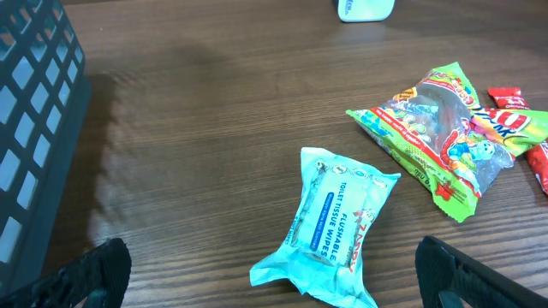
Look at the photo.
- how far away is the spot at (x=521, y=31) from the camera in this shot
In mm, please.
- 424 mm.
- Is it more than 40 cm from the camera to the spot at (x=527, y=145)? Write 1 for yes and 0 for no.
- 0
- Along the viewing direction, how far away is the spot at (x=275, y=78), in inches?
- 14.0 in.
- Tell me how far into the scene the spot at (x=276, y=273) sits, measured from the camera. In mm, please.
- 176 mm.
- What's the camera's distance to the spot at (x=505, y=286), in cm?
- 6.2 cm.
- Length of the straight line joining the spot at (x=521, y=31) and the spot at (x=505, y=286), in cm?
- 53.6 cm.
